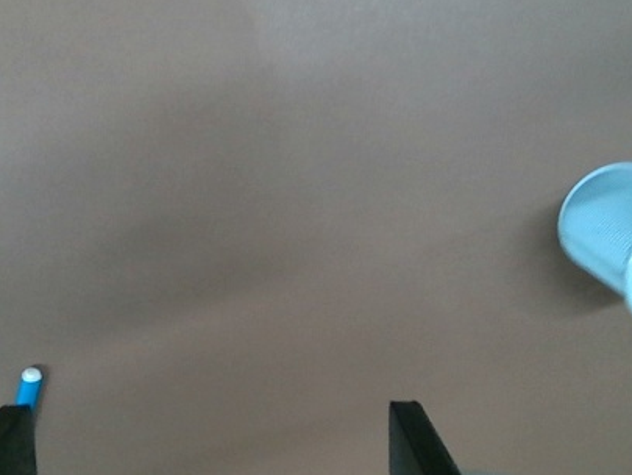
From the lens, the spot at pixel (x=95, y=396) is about 19 inches away.
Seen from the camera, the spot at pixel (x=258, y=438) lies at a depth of 20 inches.
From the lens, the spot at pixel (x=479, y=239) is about 18 inches away.
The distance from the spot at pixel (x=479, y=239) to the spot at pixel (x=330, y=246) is 4 inches.
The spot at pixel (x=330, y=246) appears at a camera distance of 18 inches.
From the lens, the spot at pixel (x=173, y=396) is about 19 inches away.
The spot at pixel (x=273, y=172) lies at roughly 17 inches from the camera.
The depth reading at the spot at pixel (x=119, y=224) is 17 inches.
